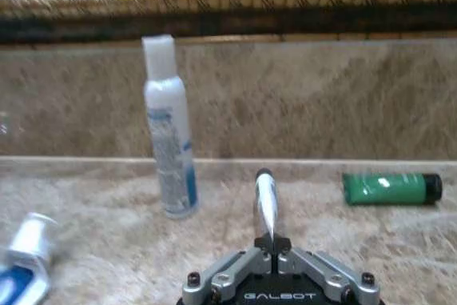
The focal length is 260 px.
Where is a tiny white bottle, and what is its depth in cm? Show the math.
Location: (171, 126)
Edges: (150, 128), (188, 123)
Size in the image = sqrt((188 - 150)^2 + (128 - 123)^2) = 38 px
True size ≈ 3.7 cm
Depth = focal length * true size / size in the image = 260 * 3.7 / 38 = 25.3 cm
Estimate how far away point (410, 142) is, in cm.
35.5
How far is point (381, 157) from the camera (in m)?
0.36
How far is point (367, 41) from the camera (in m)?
0.33
